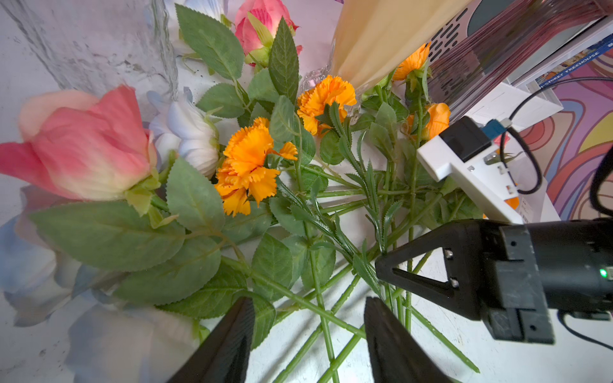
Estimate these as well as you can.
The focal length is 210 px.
**Give the lateral move that would center the gripper on the stem at pixel (239, 266).**
Left 0.048 m

**What's the distance from my viewpoint to the stem at pixel (239, 266)?**
0.153 m

